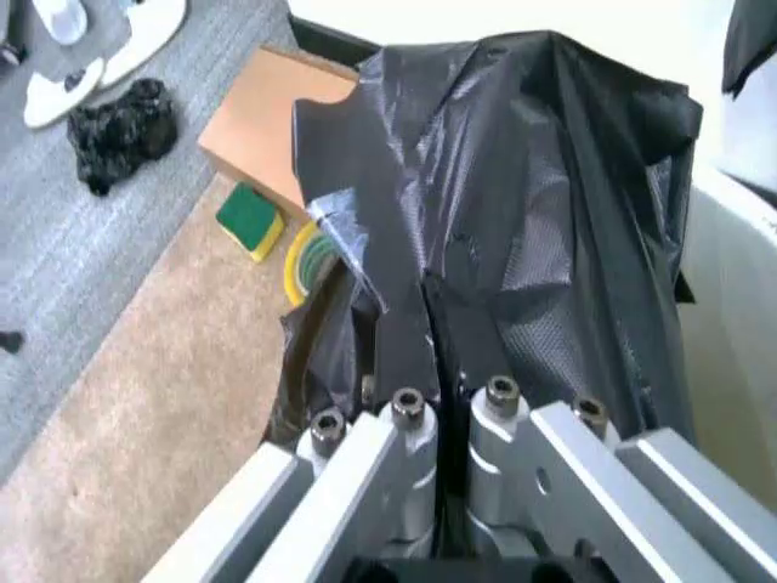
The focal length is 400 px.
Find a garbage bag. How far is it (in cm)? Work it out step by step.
Location: (125, 132)
Endpoints: (77, 157), (174, 113)
Size in pixels = sqrt((174 - 77)^2 + (157 - 113)^2) = 107 px
Real size: about 21.2 cm
Distance = focal length * real size / size in pixels = 400 * 21.2 / 107 = 79.3 cm
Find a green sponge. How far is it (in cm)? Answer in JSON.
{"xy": [249, 219], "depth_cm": 63.4}
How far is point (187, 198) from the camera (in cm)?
73.8
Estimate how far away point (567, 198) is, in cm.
13.2
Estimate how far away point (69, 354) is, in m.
0.68
